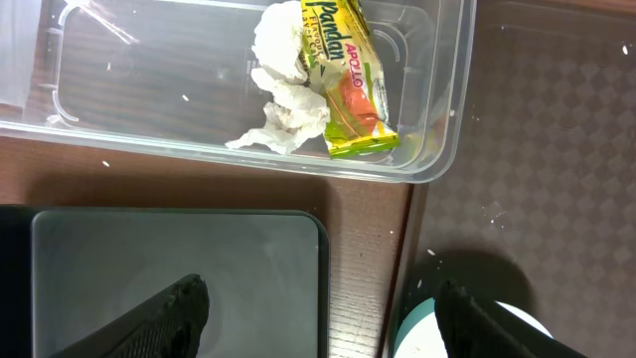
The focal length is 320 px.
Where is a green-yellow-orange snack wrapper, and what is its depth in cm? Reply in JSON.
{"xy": [347, 89], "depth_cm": 24.7}
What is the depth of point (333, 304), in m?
0.269
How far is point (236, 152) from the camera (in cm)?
26.5
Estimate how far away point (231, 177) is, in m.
0.271
